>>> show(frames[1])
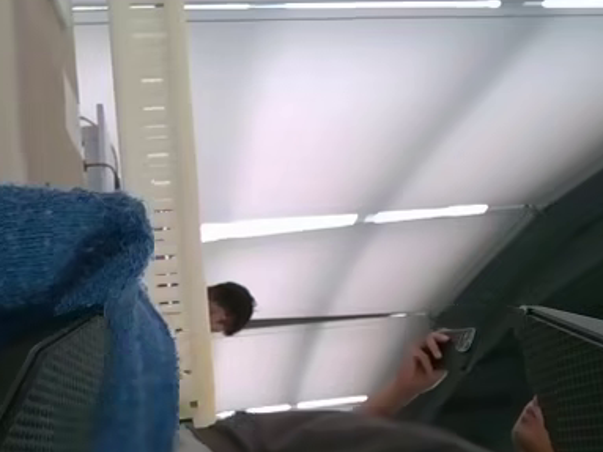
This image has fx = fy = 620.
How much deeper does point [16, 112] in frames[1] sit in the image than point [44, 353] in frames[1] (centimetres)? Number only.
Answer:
28.2
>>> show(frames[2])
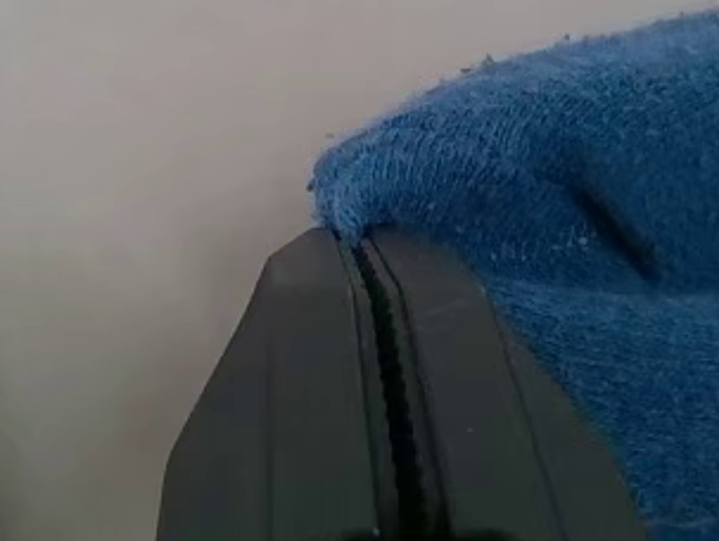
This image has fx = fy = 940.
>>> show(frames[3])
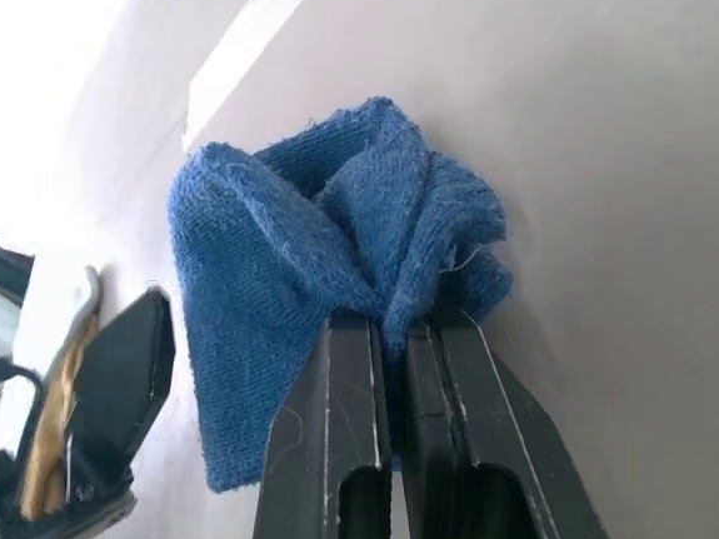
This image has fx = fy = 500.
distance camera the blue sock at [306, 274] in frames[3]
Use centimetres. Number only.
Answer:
9.5
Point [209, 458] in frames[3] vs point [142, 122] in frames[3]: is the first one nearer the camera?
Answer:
yep
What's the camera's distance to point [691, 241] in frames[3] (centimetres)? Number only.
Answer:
8.1
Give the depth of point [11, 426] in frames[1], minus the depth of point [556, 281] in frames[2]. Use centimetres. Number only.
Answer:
-4.1
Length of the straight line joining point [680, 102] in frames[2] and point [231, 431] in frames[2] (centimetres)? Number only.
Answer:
6.7
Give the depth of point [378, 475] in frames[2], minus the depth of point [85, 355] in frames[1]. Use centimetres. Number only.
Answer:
-2.7
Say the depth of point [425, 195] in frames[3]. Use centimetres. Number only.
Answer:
9.2
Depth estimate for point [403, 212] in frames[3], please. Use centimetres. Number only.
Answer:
8.9
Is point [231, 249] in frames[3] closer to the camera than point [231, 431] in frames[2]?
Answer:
nope
